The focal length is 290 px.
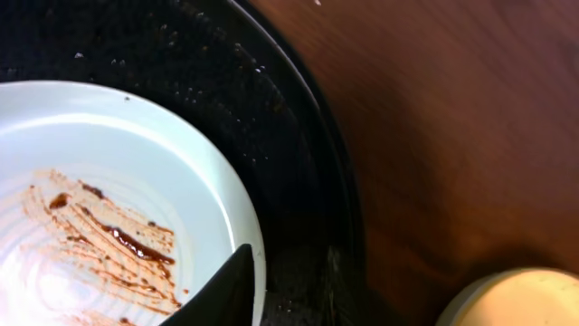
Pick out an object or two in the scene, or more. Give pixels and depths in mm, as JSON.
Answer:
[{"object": "tray", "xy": [270, 108], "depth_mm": 186}, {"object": "plate", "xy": [109, 163], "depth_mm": 148}]

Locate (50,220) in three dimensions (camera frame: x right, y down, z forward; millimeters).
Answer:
(-113, 28, 139)

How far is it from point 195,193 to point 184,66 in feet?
0.245

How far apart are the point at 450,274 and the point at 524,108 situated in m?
0.169

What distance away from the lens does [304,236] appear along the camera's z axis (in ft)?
0.595

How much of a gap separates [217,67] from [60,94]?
0.266ft

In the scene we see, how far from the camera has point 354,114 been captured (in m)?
0.208

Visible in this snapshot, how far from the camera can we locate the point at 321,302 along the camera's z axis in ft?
0.585

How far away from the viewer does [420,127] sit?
0.736 ft

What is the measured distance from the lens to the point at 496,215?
0.774 ft

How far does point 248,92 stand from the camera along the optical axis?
18.3 cm

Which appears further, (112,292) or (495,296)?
(495,296)

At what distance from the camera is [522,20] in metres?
0.278

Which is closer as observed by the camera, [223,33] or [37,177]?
[37,177]

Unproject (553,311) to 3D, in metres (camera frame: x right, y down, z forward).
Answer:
(0.202, 0.114, 0.222)

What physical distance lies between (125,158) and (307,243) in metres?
0.113

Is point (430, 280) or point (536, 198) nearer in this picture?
point (430, 280)

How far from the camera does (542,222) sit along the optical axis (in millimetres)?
250
